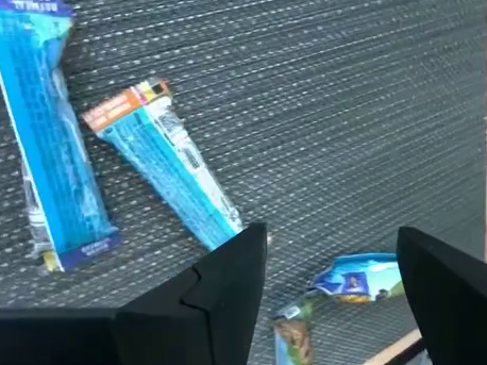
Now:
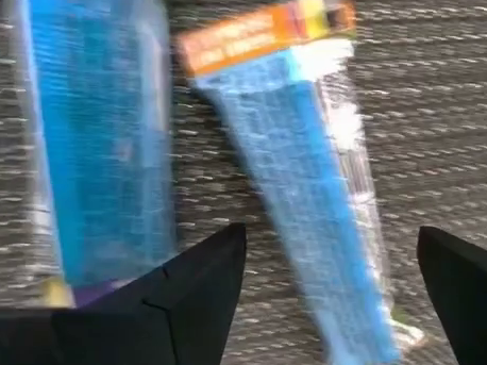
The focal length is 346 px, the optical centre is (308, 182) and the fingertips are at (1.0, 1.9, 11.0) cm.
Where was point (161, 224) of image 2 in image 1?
[98, 209]
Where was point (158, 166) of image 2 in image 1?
[89, 180]
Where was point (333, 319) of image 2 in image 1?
[203, 233]
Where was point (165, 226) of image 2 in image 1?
[101, 210]
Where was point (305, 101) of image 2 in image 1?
[153, 131]
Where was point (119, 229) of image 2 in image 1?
[78, 215]
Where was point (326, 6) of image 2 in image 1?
[150, 84]
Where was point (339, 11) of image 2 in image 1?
[158, 85]
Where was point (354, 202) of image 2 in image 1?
[196, 173]
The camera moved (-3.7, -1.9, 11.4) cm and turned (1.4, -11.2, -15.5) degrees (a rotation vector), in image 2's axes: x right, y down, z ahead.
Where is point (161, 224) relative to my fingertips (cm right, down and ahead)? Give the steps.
Match in image 1: (98, 209)
Lens distortion: small
With the camera's turn undone = (98, 209) rotated by (-1.4, 11.2, 15.5) degrees = (180, 171)
Parallax in y = 171 - 224 = -53 px
Pixels from centre = 171 - 182 = -11 px
Depth = (focal length × move down - pixels from centre × move ahead) / parallax = (346 × (-1.9) - (-11) × 11.4) / (-53) = (-657.4 - (-125.4)) / (-53) = -532 / (-53) = 10.0 cm
Right of the camera = (x - centre x) × depth / focal length = (161 - 308) × 10.0 / 346 = -4.2 cm
Down from the camera = (y - centre y) × depth / focal length = (224 - 182) × 10.0 / 346 = 1.2 cm
From the fingertips = (right, down, depth) - fingertips = (-4.2, 1.2, 10.0) - (1.0, 1.9, 11.0) = (-5.2, -0.7, -1.0) cm
Between the fingers? no
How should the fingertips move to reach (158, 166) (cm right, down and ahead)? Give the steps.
Match in image 1: (89, 180)
Lens distortion: small
With the camera's turn undone = (89, 180) rotated by (-1.4, 11.2, 15.5) degrees = (180, 144)
Parallax in x = 180 - 158 = 22 px
Pixels from centre = 180 - 308 = -128 px
Depth = (focal length × move right - pixels from centre × move ahead) / parallax = (346 × (-3.7) - (-128) × 11.4) / 22 = (-1280.2 - (-1459.2)) / 22 = 179 / 22 = 8.1 cm
Right of the camera = (x - centre x) × depth / focal length = (158 - 308) × 8.1 / 346 = -3.5 cm
Down from the camera = (y - centre y) × depth / focal length = (166 - 182) × 8.1 / 346 = -0.4 cm
From the fingertips = (right, down, depth) - fingertips = (-3.5, -0.4, 8.1) - (1.0, 1.9, 11.0) = (-4.5, -2.3, -2.9) cm
Between the fingers? no
